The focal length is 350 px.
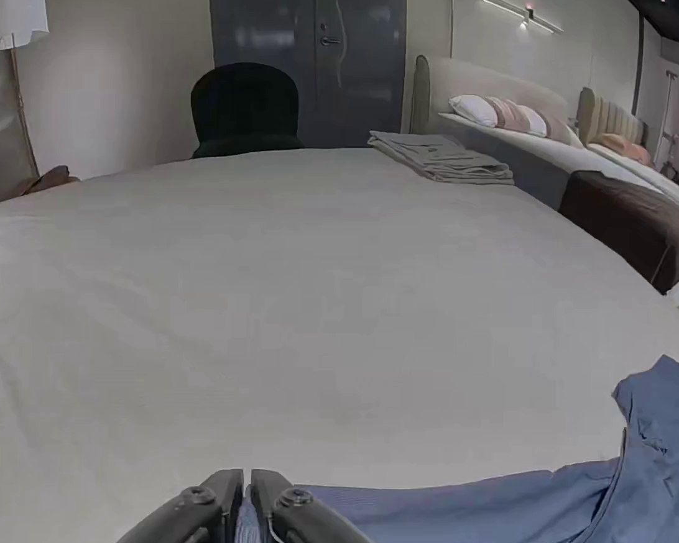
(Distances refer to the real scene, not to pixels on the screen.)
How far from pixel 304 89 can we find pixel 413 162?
72.55 inches

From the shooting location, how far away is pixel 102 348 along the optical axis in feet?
0.993

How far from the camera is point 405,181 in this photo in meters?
0.832

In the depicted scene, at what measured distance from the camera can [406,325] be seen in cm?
38.7

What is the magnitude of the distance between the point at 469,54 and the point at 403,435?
3.299 metres

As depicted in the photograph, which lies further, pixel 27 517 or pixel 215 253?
pixel 215 253

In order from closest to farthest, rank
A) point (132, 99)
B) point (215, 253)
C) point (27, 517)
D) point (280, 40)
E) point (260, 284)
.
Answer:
point (27, 517)
point (260, 284)
point (215, 253)
point (132, 99)
point (280, 40)

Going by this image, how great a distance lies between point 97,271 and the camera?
42.3 cm

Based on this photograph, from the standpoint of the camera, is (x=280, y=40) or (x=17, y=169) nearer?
(x=17, y=169)

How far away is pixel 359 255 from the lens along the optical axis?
50.7 centimetres

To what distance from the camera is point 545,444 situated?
27.1 cm

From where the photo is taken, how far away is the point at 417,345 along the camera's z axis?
36.2 cm

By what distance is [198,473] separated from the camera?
0.701 ft

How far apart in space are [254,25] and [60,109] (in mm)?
1394

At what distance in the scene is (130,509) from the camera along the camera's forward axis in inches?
6.96

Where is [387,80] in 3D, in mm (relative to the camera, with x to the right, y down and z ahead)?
(443, -1507, 2585)

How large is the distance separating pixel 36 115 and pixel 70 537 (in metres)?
2.568

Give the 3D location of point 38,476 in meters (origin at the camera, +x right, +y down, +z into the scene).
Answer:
(-0.233, 0.160, 0.173)

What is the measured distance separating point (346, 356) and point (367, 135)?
8.914 ft

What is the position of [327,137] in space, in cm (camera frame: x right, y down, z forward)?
(-5.3, -103.7, 265.0)

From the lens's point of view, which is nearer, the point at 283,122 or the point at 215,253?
the point at 215,253

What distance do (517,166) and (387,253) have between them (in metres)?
1.833

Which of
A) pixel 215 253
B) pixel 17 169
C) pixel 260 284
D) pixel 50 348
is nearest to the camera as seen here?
pixel 50 348
